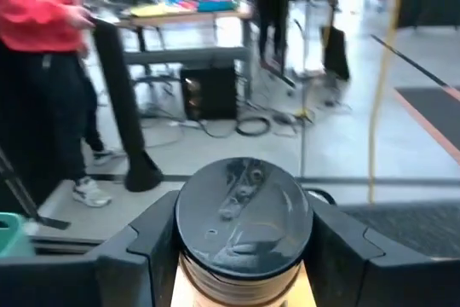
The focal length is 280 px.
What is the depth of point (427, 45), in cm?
369.1
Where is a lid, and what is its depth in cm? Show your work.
Location: (244, 213)
Opposite edges: (176, 218), (312, 218)
Size in the image = 312 − 176 = 136 px
Actual size ≈ 4.1 cm
Distance from the camera = focal length × actual size ÷ size in the image = 280 × 4.1 ÷ 136 = 8.4 cm
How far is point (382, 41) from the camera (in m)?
3.97
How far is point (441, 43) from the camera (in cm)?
370.6
